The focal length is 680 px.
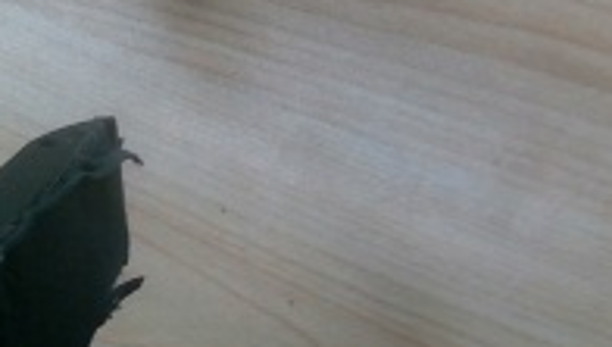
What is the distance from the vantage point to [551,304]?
0.492 feet

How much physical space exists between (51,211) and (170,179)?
0.236ft

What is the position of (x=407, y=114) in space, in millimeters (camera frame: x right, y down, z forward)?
(23, -14, 155)

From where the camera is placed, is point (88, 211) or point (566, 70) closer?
point (88, 211)

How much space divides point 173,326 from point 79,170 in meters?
0.067

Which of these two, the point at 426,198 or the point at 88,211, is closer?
the point at 88,211

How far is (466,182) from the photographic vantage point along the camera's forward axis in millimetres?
153

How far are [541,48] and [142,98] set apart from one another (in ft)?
0.312

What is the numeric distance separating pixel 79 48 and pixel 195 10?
0.027 m

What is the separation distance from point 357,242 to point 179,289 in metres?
0.038

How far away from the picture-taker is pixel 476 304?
14.8 cm

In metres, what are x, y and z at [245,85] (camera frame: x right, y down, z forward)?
(-0.013, -0.020, 0.152)

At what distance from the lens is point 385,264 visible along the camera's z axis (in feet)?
0.484

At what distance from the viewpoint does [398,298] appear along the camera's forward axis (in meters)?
0.147

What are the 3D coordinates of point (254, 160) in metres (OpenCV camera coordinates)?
(-0.011, -0.003, 0.149)

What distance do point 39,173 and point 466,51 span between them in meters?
0.110

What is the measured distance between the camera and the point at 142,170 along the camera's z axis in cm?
14.6

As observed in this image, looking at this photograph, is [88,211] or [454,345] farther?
[454,345]

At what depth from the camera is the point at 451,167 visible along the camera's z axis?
0.153m

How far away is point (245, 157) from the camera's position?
0.149m

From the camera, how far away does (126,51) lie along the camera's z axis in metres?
0.150
